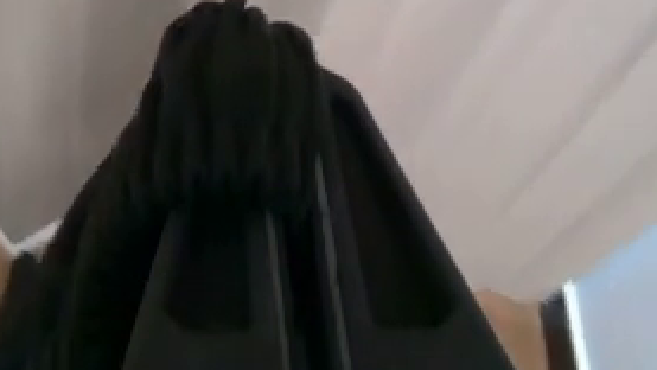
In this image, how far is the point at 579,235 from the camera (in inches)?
51.60

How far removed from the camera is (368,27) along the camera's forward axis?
2.956 feet

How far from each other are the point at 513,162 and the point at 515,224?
184mm

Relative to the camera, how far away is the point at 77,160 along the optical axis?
1221 mm

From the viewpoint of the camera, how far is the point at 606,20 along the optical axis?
885mm

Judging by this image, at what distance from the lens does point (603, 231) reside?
1.294m

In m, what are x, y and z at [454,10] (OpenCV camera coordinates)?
(0.139, -0.196, 0.876)

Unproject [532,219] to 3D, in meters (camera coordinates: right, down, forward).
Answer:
(0.316, 0.050, 1.278)

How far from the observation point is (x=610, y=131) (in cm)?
106.8

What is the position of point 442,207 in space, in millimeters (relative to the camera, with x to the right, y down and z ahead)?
(176, 32, 1265)

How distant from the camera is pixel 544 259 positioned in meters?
1.395

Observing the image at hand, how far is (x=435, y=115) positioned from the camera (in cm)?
105.5

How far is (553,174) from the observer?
116.2 cm
